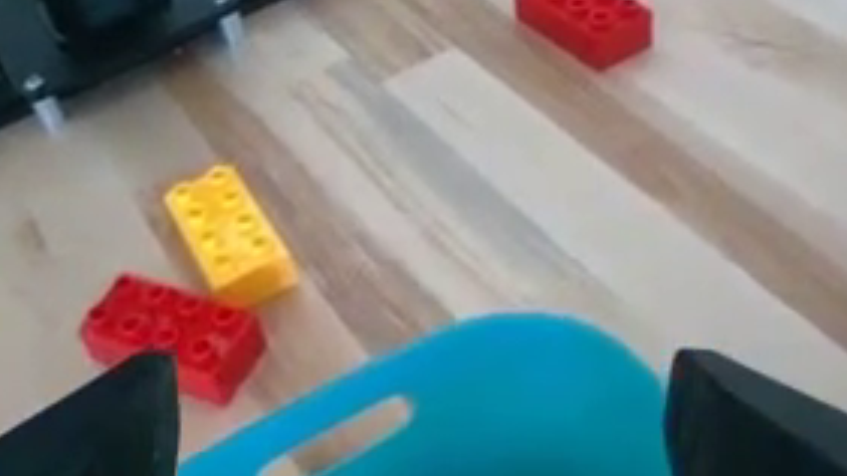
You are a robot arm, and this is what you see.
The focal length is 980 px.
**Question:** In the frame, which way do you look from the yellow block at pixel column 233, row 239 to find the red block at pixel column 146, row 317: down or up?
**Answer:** down

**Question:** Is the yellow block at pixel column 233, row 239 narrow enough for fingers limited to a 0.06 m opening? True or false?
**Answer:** true

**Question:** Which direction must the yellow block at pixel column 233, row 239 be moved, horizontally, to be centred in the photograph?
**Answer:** right

